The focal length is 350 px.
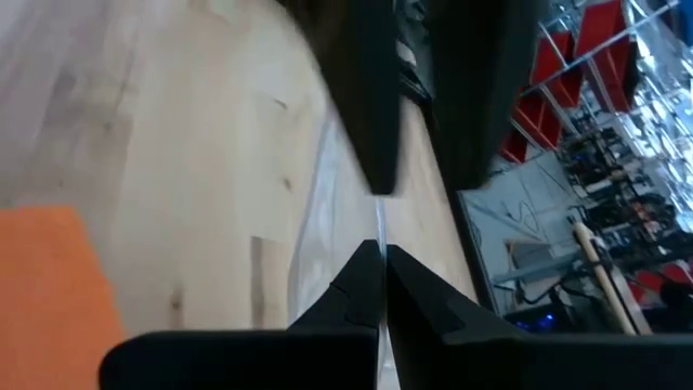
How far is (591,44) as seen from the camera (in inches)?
94.81

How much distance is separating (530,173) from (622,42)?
1.587m

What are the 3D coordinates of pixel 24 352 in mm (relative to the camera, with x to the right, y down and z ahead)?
(-116, 56, 125)

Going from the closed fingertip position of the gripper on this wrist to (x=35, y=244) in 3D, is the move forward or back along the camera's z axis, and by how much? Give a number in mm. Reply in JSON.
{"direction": "forward", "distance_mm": 28}

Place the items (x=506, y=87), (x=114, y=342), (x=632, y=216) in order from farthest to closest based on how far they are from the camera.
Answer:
(x=632, y=216), (x=114, y=342), (x=506, y=87)

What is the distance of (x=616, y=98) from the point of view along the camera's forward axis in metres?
2.812

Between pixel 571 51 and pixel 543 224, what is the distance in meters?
2.032

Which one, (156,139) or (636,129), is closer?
(156,139)

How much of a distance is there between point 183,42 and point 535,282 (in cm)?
277.5

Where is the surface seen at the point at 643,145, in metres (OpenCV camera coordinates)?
(2.951, -0.515, 3.482)

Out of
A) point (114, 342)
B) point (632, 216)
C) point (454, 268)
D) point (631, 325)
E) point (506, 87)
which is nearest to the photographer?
point (506, 87)

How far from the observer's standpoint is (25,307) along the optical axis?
0.129 m

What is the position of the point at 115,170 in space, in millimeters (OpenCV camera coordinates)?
(-143, -16, 212)

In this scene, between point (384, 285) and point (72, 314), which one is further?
point (72, 314)

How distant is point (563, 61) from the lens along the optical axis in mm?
2482

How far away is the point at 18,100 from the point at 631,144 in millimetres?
4569

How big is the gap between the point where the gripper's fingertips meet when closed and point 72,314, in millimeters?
127

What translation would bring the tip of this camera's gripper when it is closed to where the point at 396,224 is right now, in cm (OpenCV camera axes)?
(4.6, 1.4, 30.9)

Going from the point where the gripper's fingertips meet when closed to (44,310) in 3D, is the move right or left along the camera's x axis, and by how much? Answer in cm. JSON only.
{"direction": "left", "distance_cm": 12.6}

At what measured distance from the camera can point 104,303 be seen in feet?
0.496

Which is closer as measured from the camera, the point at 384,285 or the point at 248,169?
the point at 384,285

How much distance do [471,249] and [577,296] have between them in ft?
7.049

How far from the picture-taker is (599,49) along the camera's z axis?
239.0cm

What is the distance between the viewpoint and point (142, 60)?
0.847ft

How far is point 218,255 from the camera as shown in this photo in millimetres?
238

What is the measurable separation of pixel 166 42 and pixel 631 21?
10.097 feet

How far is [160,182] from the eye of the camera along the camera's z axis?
230 mm
